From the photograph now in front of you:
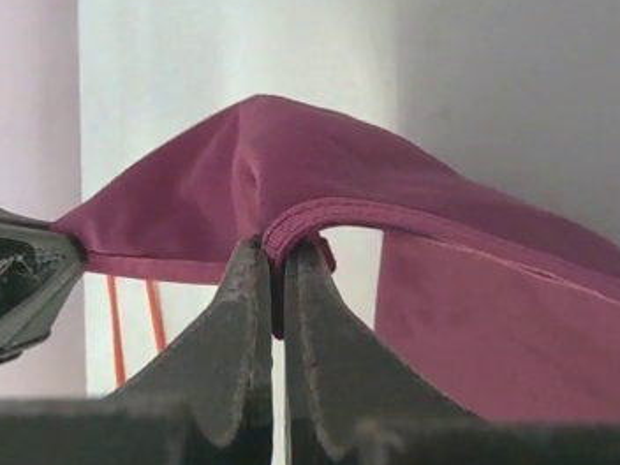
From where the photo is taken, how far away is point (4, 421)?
33 mm

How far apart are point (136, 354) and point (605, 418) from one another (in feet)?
2.393

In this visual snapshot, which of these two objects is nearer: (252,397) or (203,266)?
(252,397)

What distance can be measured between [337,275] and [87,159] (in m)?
0.419

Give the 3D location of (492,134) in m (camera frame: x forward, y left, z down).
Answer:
(0.375, -0.090, -0.049)

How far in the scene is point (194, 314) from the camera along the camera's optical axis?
2.092ft

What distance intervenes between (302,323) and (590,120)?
0.886ft

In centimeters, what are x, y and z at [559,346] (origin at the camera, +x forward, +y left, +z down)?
(35.6, -11.3, 5.1)

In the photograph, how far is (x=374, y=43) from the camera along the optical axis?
435 mm

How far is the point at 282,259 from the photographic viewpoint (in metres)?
0.133

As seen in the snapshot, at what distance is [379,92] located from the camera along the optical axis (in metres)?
0.437

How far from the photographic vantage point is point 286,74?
504mm

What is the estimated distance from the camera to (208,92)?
58.8 cm

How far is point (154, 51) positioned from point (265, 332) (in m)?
0.596

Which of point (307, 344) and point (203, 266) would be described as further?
point (203, 266)

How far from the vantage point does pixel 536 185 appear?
359mm

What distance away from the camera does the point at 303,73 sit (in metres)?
0.490

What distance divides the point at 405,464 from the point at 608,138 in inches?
12.72

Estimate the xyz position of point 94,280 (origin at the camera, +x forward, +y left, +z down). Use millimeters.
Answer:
(805, 229, 50)

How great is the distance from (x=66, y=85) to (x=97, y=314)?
27.4cm
